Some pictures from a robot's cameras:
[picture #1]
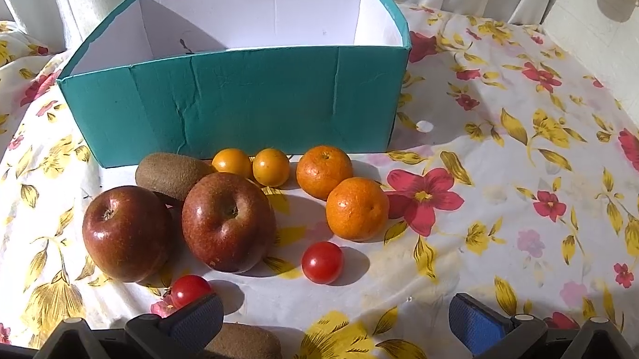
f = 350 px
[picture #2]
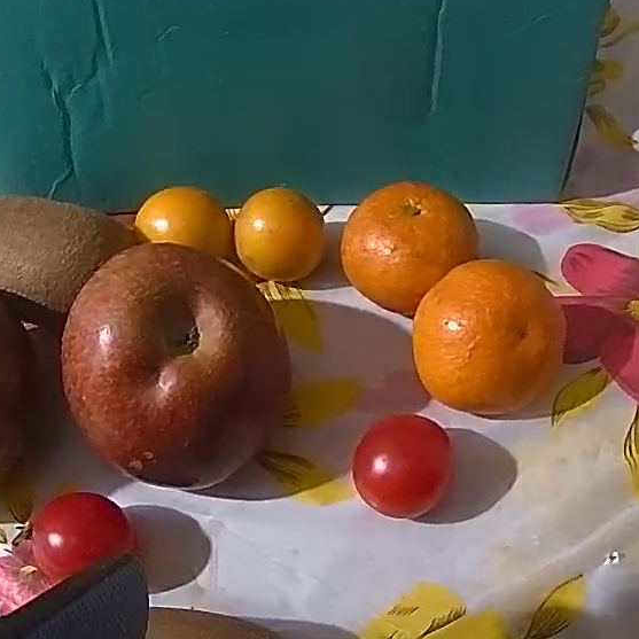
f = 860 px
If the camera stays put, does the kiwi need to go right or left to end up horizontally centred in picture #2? right
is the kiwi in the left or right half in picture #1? left
